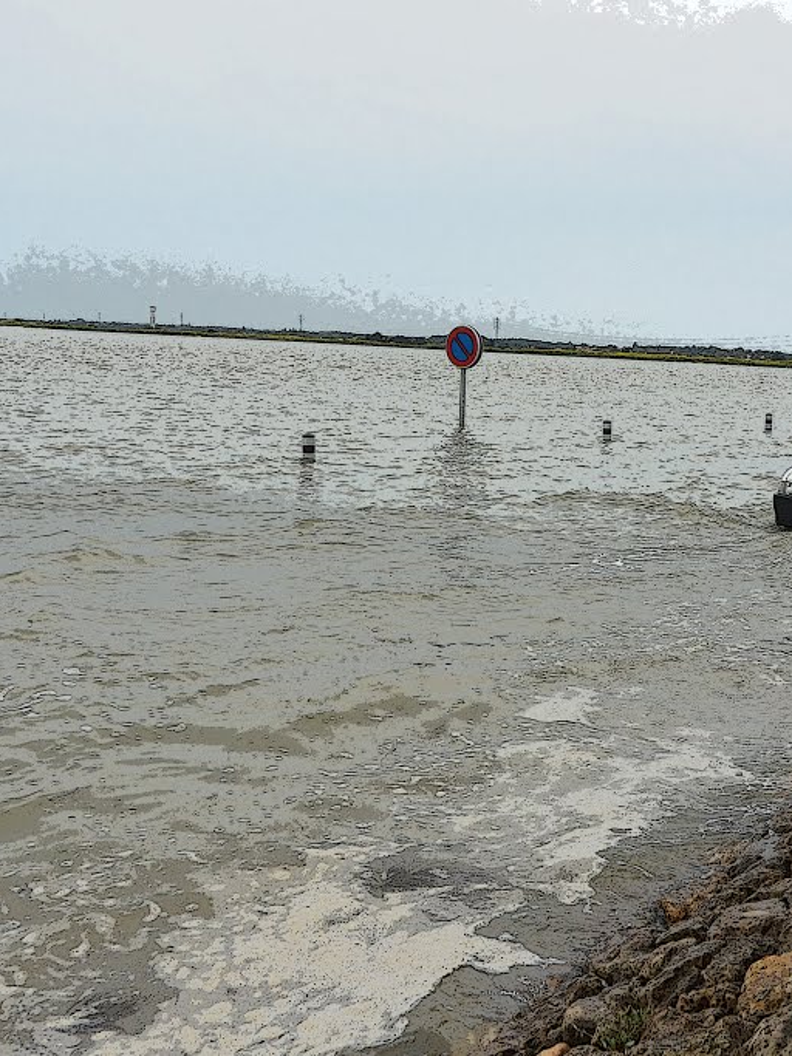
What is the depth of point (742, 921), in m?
4.539
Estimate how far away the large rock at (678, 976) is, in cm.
416.4
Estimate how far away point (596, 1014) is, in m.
4.008
